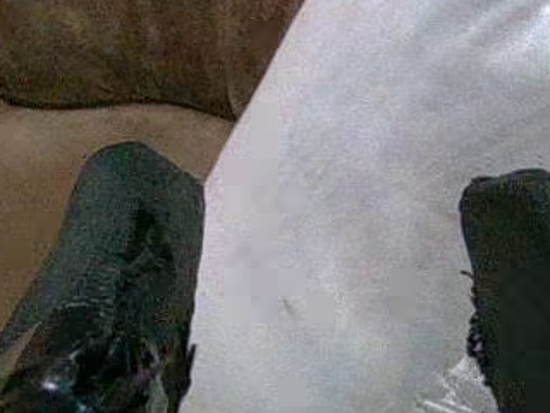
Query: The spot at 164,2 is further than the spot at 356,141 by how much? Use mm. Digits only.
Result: 378
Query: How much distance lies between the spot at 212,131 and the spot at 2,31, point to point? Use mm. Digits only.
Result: 228
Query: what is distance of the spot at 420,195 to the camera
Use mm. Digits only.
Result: 260
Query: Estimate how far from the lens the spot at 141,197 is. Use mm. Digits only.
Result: 82
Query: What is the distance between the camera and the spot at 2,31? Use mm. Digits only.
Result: 671
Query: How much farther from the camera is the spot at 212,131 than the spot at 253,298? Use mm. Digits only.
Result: 374
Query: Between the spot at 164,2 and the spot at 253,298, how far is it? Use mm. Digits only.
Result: 409
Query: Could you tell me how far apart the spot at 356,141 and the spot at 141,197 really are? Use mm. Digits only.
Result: 209
